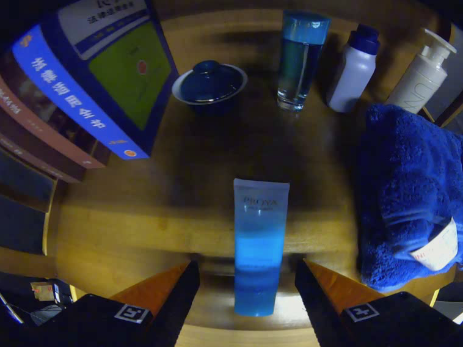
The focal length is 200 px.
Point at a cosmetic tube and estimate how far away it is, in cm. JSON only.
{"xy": [259, 244], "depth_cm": 14.3}
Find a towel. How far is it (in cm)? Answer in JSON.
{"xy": [418, 192], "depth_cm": 9.4}
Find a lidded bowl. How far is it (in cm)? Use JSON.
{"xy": [209, 85], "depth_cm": 16.1}
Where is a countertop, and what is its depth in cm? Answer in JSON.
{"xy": [127, 229], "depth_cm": 16.9}
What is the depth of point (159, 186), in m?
0.184
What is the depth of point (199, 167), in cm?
18.9
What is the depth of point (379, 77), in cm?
20.3
